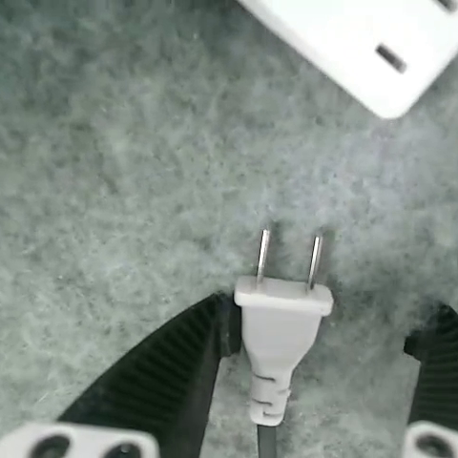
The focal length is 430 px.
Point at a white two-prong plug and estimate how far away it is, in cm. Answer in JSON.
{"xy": [283, 310], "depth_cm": 10.7}
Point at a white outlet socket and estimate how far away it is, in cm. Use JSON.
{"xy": [384, 50], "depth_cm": 7.7}
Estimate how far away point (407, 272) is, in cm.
11.6
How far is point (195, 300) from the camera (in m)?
0.117
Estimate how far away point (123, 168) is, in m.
0.103
